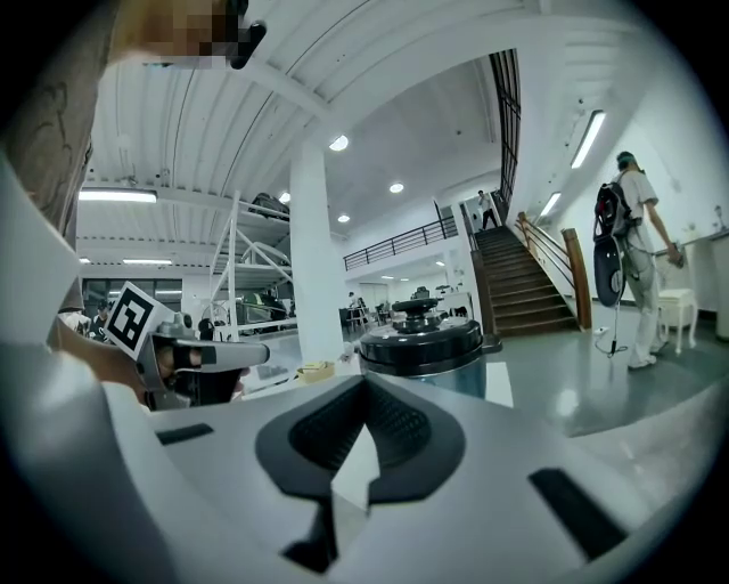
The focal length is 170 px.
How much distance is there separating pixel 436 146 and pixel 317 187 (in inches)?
216.23

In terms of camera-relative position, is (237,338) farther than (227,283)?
No

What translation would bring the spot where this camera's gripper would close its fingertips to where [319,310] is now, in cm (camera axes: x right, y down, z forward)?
(-31.1, 10.3, 108.5)

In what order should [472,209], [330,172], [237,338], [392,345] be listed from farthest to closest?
1. [472,209]
2. [330,172]
3. [237,338]
4. [392,345]

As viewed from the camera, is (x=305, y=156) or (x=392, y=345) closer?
(x=392, y=345)

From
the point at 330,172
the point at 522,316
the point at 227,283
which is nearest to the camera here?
the point at 227,283

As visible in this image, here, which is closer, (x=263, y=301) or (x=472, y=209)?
(x=263, y=301)

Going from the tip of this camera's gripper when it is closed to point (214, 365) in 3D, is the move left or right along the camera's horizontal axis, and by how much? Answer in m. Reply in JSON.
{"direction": "left", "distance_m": 0.142}

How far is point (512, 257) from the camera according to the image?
10.601 feet

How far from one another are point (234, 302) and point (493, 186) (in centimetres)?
828.0

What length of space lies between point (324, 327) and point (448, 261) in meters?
5.899

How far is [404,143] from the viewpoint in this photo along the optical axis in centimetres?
419.9

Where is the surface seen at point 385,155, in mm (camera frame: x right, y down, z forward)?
(669, -4189, 4598)

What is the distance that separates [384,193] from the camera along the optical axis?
6417 millimetres

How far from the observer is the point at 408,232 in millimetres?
6907

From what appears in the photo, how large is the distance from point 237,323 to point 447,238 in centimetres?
666.8

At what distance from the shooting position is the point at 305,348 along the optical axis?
1163 millimetres

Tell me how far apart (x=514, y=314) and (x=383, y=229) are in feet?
21.119

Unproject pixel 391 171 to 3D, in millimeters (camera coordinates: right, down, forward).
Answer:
(951, -4136, 5348)

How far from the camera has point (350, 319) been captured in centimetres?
548.8

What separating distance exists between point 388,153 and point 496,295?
5.000m

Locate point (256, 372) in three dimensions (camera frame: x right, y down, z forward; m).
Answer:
(-0.781, 0.608, 1.059)

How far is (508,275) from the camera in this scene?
2856mm

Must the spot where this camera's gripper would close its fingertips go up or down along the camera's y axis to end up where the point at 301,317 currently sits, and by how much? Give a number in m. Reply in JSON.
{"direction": "down", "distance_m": 0.156}

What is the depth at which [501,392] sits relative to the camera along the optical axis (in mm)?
348

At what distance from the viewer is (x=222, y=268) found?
6.661ft

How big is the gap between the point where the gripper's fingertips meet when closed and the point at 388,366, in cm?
16.6
